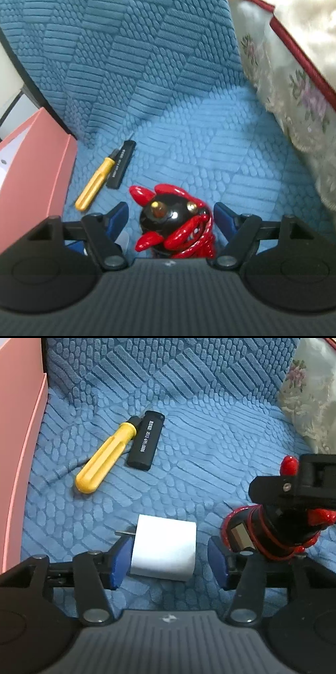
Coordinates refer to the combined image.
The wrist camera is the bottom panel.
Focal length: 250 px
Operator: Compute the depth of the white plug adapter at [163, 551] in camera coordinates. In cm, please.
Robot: 15.6 centimetres.
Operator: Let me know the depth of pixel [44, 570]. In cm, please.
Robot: 8.5 centimetres.
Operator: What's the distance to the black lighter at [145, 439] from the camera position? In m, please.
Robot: 0.254 metres.
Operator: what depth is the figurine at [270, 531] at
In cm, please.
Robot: 15.4 centimetres.
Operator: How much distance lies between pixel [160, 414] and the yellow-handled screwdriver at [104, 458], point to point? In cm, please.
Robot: 9.9 centimetres.
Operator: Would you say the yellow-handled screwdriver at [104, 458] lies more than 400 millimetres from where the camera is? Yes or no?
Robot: No.
